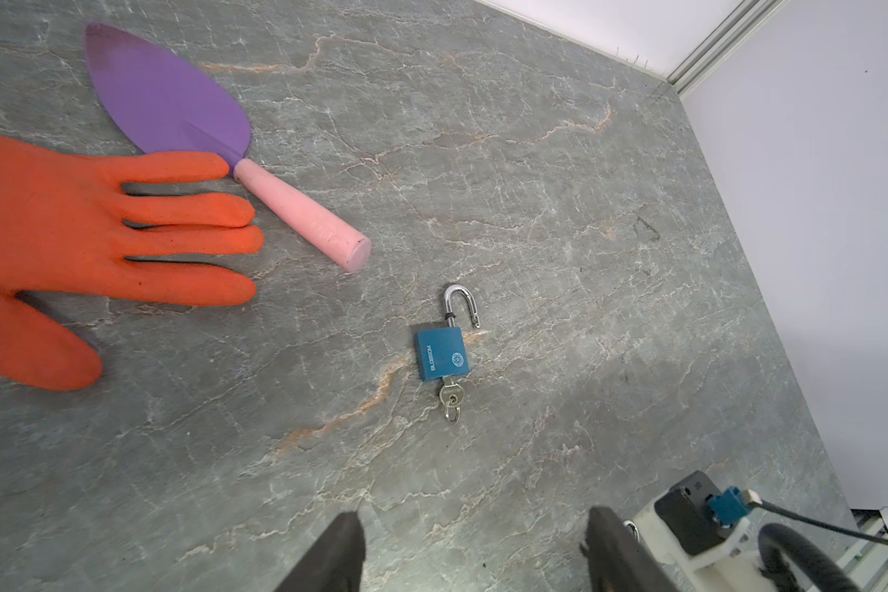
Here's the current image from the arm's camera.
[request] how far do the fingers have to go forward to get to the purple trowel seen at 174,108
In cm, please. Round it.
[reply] Approx. 22 centimetres
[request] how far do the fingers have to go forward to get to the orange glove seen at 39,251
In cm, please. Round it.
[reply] Approx. 12 centimetres
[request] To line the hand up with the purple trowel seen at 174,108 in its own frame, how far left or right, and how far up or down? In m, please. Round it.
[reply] Left 0.19 metres, then up 0.10 metres
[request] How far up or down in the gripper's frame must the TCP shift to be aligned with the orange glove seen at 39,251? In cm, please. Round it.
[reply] Up 4 centimetres
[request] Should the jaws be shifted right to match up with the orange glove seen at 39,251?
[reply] No
